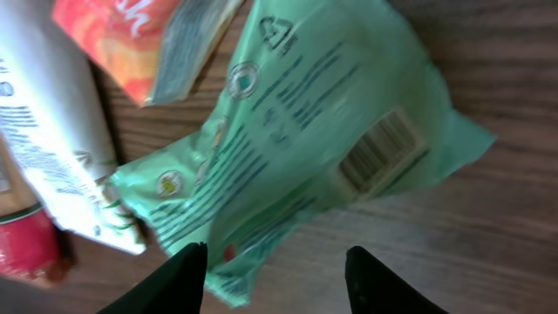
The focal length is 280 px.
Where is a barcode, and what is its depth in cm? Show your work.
Position in the image: (390, 144)
Endpoints: (348, 182), (410, 125)
Span in pixels = √((410 − 348)² + (182 − 125)²) = 84 px
Actual span ≈ 2.4 cm
Depth = focal length × actual span / span in pixels = 280 × 2.4 / 84 = 8.0 cm
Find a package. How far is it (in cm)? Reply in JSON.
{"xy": [150, 38], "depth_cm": 9.1}
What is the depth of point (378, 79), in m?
0.078
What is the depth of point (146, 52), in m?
0.093
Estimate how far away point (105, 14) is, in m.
0.092
